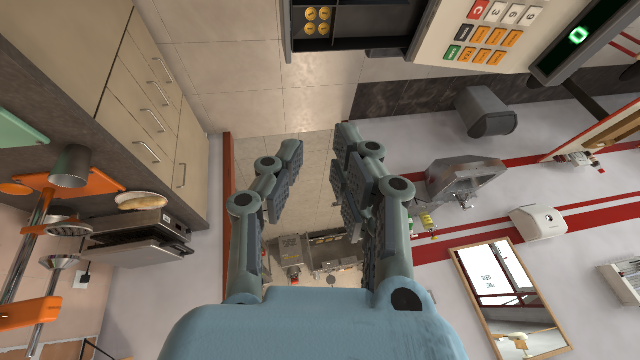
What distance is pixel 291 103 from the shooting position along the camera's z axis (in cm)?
185.8

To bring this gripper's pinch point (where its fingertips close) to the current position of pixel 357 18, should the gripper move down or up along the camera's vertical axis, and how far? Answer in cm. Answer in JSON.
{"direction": "up", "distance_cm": 35.2}

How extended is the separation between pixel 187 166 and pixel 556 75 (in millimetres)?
1611

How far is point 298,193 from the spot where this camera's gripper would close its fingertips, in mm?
3237

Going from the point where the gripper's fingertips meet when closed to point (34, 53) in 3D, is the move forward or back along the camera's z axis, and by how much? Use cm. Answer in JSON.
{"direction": "forward", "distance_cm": 41.9}

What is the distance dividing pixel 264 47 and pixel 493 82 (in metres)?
2.084

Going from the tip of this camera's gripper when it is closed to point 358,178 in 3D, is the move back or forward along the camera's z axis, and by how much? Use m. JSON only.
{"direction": "back", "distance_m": 0.043}

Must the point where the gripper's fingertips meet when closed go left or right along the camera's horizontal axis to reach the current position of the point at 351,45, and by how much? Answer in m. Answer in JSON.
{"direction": "right", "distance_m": 0.075}

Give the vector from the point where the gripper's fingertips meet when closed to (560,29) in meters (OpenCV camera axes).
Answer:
(0.488, -0.291, 0.315)

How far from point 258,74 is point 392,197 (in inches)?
67.79

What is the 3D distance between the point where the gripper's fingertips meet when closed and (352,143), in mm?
32

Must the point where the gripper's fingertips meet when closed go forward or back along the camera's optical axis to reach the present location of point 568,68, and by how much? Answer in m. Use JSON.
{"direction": "forward", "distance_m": 0.320}

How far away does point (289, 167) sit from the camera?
127mm

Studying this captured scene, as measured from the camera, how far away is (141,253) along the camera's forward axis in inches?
44.39

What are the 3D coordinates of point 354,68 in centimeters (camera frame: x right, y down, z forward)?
(25.6, -82.7, 168.8)

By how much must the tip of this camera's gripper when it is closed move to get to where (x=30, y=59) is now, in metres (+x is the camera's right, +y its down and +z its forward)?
(-0.702, -0.279, 0.408)

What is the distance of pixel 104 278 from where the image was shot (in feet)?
4.389

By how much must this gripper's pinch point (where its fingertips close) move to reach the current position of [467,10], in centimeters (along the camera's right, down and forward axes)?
(28.3, -31.0, 28.9)

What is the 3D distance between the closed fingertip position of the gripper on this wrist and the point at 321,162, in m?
2.601

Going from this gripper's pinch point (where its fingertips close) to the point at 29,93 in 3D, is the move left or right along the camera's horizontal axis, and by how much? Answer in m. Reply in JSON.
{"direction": "left", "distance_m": 0.716}
